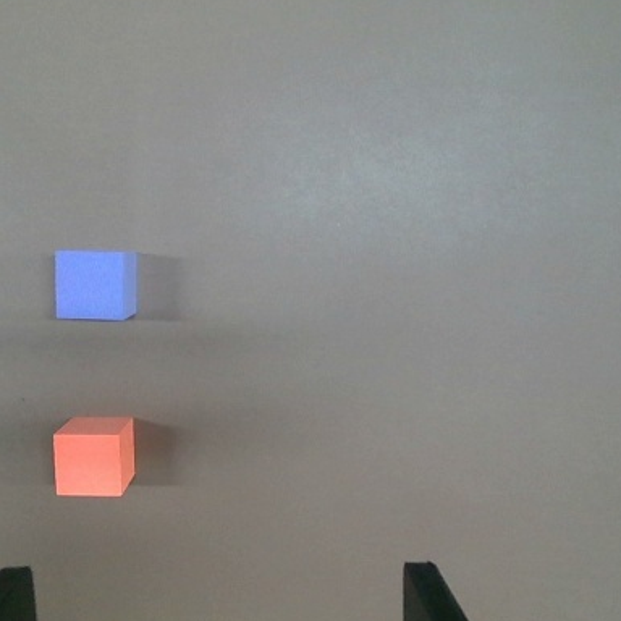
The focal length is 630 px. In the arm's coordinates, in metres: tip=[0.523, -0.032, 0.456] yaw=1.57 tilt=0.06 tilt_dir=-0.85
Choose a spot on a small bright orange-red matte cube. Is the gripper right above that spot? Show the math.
Small bright orange-red matte cube: at (91, 453)
Where the gripper would land: (265, 336)
Offset right in the image: about -0.161 m
Offset up in the image: about -0.101 m
Image right, in the arm's axes = (cos(yaw), sin(yaw)) = (cos(1.57), sin(1.57)) = (0.001, 1.000)
Image up, in the arm's axes = (-sin(yaw), cos(yaw)) = (-1.000, 0.001)
Move = offset right * image right + offset up * image up = -0.161 * (0.001, 1.000) + (-0.101) * (-1.000, 0.001) = (0.101, -0.161) m
Goal = tip + move = (0.523, -0.032) + (0.101, -0.161) = (0.624, -0.193) m
Length of the move = sqrt(0.101^2 + (-0.161)^2) = 0.190 m
Lined up (within 0.02 m)? 0.190 >= 0.02, so no
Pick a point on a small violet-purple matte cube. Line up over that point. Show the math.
Small violet-purple matte cube: at (94, 285)
Where the gripper would land: (265, 336)
Offset right in the image: about -0.149 m
Offset up in the image: about 0.055 m
Image right, in the arm's axes = (cos(yaw), sin(yaw)) = (cos(1.57), sin(1.57)) = (0.001, 1.000)
Image up, in the arm's axes = (-sin(yaw), cos(yaw)) = (-1.000, 0.001)
Move = offset right * image right + offset up * image up = -0.149 * (0.001, 1.000) + 0.055 * (-1.000, 0.001) = (-0.055, -0.149) m
Goal = tip + move = (0.523, -0.032) + (-0.055, -0.149) = (0.468, -0.181) m
Length of the move = sqrt((-0.055)^2 + (-0.149)^2) = 0.159 m
Lined up before the move (within 0.02 m)? 0.159 >= 0.02, so no
